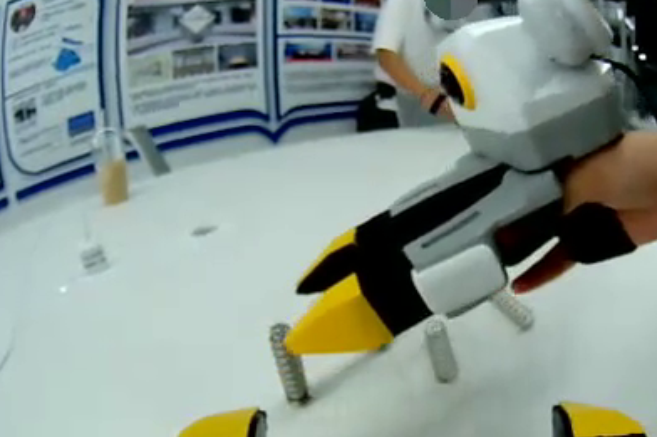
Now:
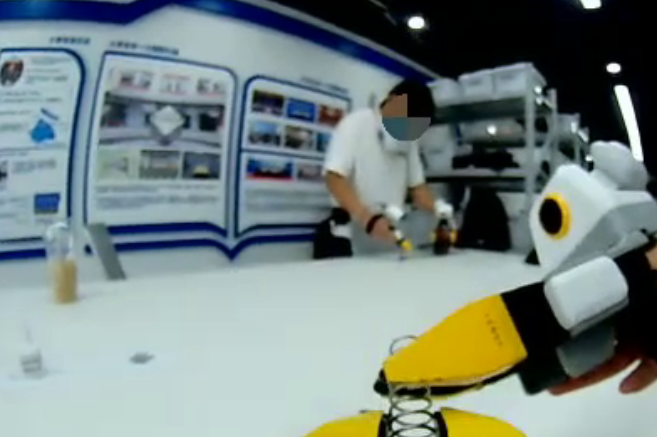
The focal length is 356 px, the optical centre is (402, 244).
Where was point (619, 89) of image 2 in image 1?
out of view
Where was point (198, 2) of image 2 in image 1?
out of view
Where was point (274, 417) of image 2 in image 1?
hidden
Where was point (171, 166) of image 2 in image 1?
[206, 61]
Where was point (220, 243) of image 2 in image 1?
[263, 128]
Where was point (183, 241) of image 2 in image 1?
[225, 131]
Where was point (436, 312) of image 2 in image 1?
hidden
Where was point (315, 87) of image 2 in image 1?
out of view
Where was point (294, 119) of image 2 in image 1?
[329, 2]
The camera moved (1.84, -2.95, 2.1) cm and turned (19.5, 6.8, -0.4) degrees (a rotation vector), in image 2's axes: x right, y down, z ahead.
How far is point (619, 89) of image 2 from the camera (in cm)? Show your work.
Match in image 1: out of view, so can't triangulate
Estimated depth ≈ 376.1 cm
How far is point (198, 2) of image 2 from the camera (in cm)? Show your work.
Match in image 1: out of view, so can't triangulate
Estimated depth ≈ 165.6 cm
